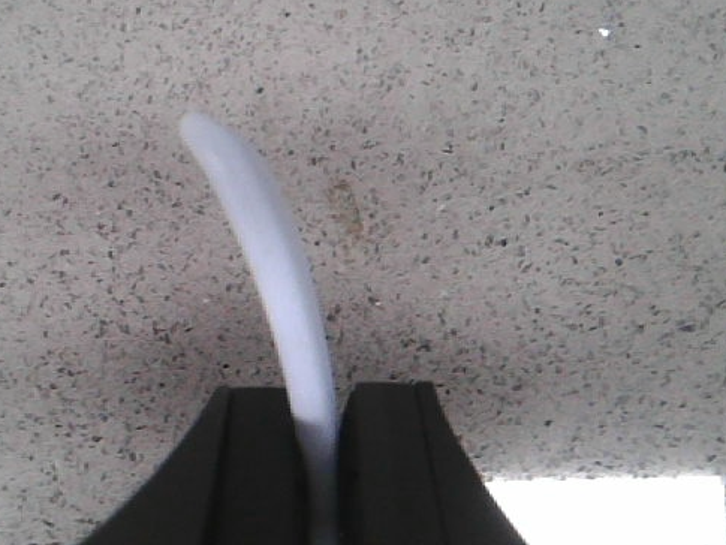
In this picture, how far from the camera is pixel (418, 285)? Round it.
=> 25 cm
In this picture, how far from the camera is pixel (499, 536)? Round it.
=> 8 cm
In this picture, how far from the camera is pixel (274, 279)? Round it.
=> 10 cm
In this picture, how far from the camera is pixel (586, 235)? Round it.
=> 25 cm
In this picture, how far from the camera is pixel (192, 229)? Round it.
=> 26 cm
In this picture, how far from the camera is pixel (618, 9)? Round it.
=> 26 cm
